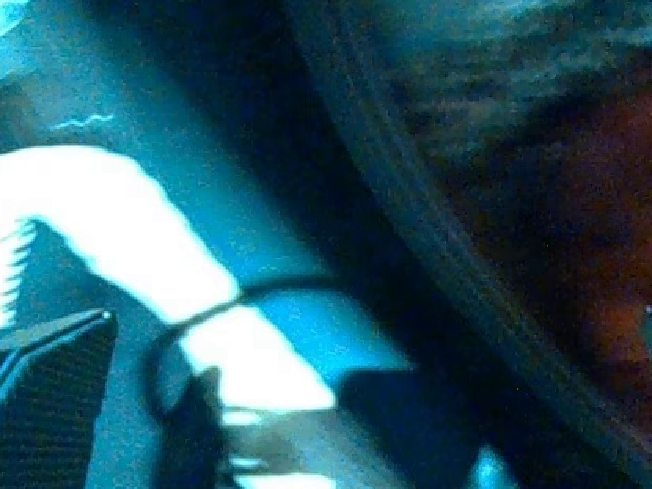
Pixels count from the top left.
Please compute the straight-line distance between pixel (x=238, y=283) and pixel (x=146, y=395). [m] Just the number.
0.045

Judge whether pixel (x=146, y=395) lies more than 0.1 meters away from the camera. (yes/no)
Yes

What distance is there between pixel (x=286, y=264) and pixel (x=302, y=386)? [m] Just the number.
0.039

